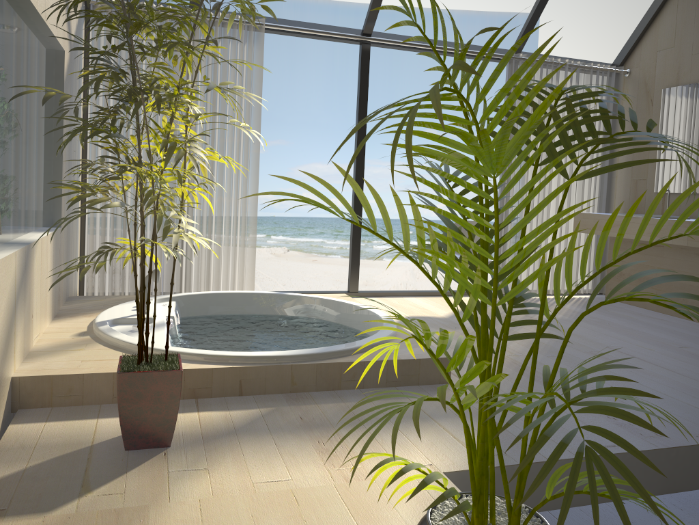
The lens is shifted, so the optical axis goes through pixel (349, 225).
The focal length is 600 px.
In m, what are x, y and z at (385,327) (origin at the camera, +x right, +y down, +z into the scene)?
(0.08, 0.22, 1.34)

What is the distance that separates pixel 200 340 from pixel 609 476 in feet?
9.01

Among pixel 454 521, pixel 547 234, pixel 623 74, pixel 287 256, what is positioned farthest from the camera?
pixel 287 256

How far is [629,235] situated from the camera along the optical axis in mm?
4723

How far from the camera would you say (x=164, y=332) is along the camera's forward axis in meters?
3.00

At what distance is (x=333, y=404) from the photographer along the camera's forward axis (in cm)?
247

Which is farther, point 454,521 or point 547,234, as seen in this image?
point 454,521

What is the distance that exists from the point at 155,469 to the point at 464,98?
153cm

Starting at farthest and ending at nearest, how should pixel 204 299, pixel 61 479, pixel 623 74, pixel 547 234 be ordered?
pixel 623 74
pixel 204 299
pixel 61 479
pixel 547 234

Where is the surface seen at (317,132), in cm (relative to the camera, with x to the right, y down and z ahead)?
(-80, -235, 1516)

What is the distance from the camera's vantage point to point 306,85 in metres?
15.0

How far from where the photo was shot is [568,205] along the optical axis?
5.40 meters

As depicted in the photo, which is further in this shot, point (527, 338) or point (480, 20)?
point (480, 20)

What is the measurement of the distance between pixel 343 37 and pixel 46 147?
8.15ft

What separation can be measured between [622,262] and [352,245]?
242cm

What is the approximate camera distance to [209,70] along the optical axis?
438 cm

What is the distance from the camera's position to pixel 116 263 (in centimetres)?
428

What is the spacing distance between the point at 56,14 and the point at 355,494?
2.66 m

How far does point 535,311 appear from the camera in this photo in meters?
1.37

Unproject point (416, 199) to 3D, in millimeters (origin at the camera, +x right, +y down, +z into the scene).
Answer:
(1712, -674, 15547)

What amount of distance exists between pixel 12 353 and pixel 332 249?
1322cm

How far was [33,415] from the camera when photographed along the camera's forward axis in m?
2.20

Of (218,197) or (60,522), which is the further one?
(218,197)
